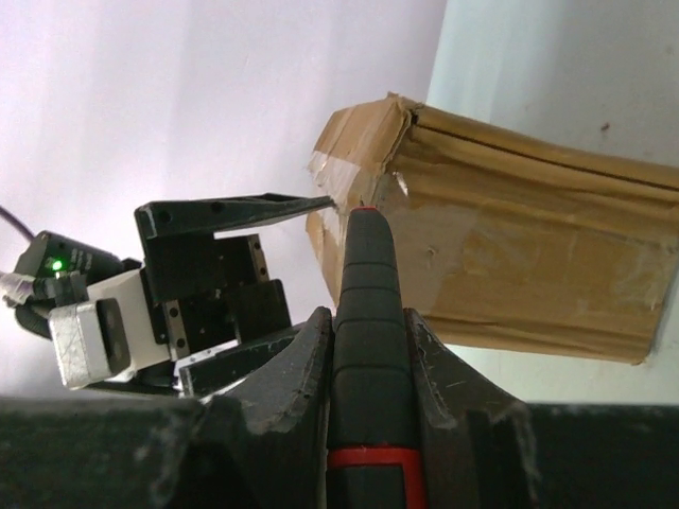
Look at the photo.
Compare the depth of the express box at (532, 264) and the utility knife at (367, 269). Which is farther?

the express box

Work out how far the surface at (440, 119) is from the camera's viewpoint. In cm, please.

23.3 cm

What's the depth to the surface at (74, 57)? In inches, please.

31.5 in

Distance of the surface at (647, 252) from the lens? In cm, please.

26.9 cm

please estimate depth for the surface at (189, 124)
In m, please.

0.845 m

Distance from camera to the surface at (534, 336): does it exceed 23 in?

nope

